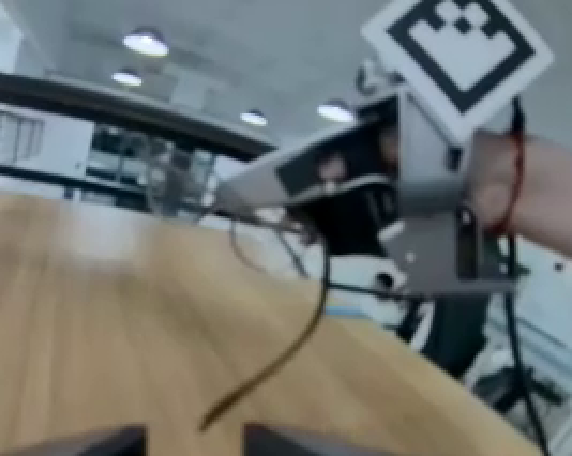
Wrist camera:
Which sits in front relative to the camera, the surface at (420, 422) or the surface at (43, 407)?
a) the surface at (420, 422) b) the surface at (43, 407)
b
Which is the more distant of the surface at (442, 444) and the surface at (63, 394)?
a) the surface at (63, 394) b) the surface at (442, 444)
b
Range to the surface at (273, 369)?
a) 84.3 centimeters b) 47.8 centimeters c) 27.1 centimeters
c
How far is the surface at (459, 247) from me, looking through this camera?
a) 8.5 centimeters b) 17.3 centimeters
b
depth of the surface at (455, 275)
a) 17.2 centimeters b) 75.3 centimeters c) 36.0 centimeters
a
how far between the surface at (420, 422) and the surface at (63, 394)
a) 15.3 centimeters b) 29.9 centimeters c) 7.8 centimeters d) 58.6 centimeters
b
